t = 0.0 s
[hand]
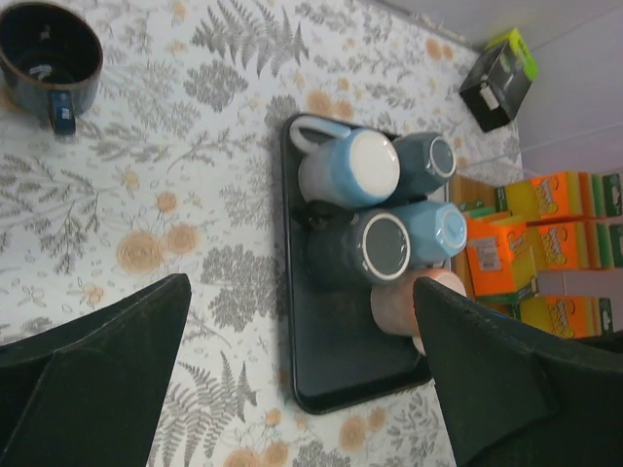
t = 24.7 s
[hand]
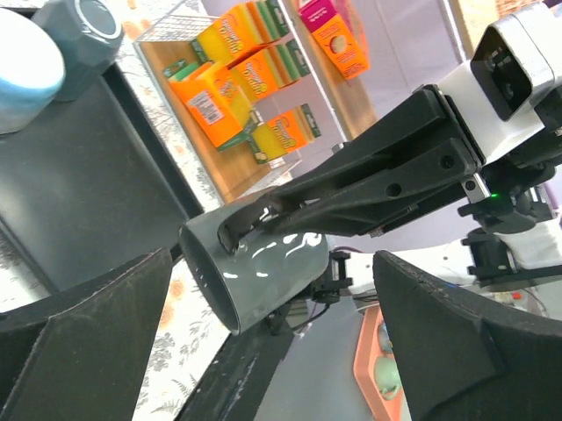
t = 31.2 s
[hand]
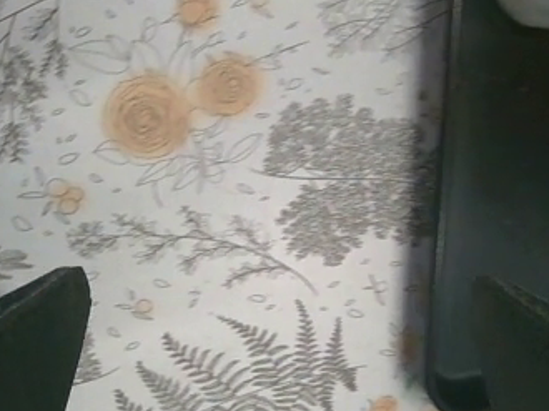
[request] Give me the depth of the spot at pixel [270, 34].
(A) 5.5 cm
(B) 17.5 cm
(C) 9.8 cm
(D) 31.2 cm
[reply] D
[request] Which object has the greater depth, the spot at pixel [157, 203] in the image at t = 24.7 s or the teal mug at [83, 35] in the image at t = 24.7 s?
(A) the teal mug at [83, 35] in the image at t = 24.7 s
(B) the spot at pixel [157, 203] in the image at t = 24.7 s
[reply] B
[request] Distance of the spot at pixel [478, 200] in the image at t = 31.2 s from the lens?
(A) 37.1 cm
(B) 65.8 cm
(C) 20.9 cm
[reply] A
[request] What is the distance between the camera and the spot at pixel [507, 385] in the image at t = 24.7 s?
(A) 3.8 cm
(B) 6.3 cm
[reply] B
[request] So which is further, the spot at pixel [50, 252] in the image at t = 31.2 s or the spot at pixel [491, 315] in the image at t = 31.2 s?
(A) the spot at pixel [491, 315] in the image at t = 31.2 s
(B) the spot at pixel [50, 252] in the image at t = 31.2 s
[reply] B
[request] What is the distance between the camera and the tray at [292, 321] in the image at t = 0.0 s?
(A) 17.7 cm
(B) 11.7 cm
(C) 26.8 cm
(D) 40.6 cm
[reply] D
